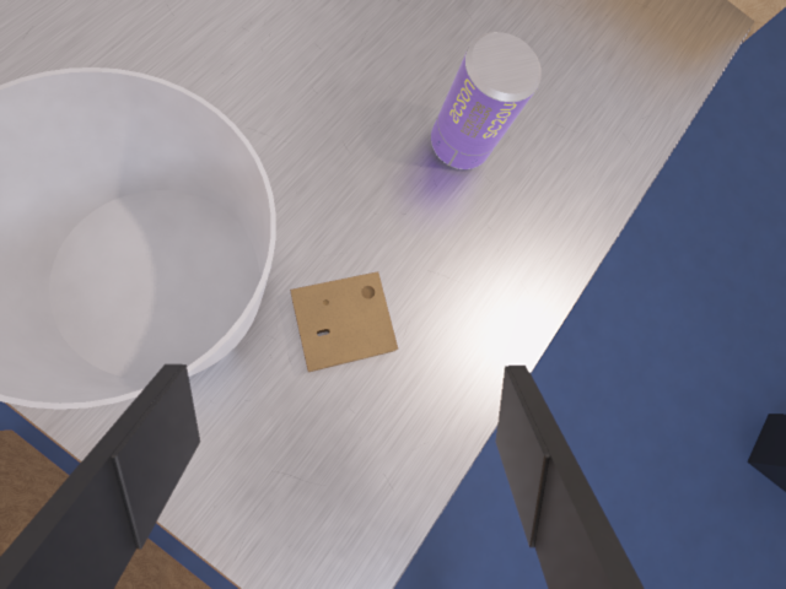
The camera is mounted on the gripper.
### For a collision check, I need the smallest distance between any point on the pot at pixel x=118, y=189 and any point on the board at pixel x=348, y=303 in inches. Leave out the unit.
0.9

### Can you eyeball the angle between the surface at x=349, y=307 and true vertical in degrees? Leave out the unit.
90

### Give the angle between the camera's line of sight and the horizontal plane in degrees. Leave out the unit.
73

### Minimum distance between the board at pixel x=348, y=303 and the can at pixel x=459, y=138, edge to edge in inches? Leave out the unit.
5.6

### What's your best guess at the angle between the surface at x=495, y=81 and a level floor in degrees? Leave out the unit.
1

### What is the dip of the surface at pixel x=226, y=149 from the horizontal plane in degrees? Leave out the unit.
82

